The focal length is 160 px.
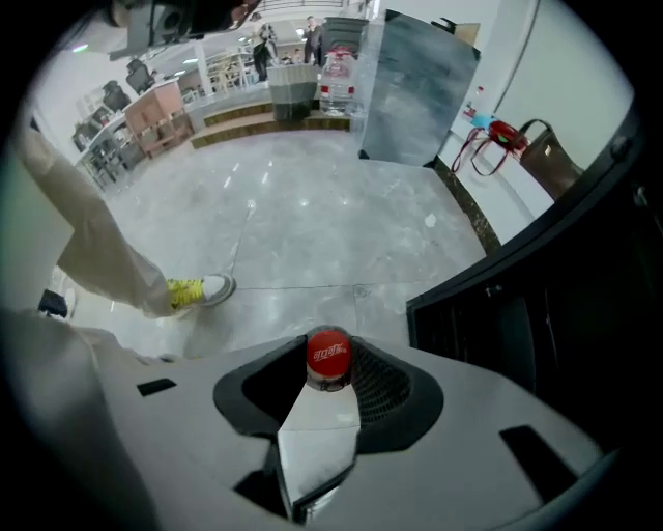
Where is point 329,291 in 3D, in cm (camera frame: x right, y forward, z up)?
(-0.2, 46.5, -9.1)

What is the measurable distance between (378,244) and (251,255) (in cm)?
45.4

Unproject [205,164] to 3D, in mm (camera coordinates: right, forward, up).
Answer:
(-868, 809, 677)

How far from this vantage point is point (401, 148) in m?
0.765

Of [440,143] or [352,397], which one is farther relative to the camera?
[440,143]

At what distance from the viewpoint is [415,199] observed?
2.270 feet

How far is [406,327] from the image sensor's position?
422mm

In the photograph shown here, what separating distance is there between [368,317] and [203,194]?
3.170 ft

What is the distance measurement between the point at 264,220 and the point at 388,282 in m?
0.514

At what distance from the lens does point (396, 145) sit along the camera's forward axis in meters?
0.749

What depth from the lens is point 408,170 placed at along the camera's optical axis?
2.694 feet

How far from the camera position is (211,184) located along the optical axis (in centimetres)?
69.8

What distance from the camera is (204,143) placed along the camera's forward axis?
0.950 meters

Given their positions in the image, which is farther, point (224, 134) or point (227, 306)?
point (224, 134)

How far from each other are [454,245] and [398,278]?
34.9 centimetres

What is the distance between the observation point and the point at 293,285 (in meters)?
0.468

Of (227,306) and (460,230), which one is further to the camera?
(460,230)
